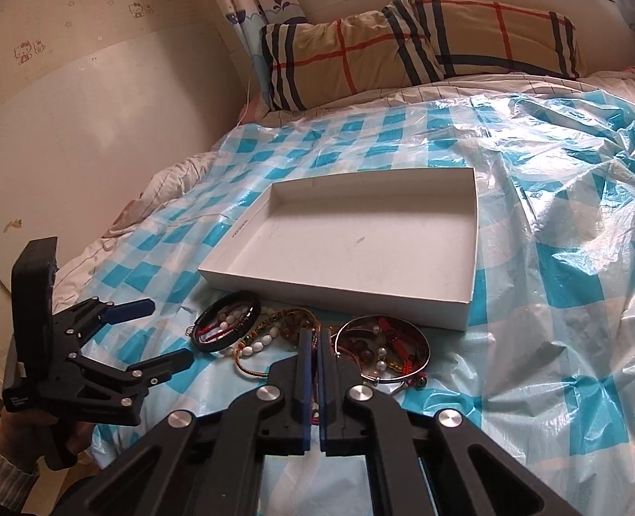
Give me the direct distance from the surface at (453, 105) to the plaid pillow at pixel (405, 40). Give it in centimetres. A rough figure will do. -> About 37 cm apart.
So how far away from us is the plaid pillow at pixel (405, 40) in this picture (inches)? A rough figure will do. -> It's 27 in away.
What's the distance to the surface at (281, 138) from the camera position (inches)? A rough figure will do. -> It's roughly 30 in from the lens.
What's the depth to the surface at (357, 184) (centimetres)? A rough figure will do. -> Maybe 35 cm.
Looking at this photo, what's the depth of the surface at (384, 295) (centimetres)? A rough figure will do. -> 20 cm from the camera.
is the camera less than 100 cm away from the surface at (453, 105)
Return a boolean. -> True
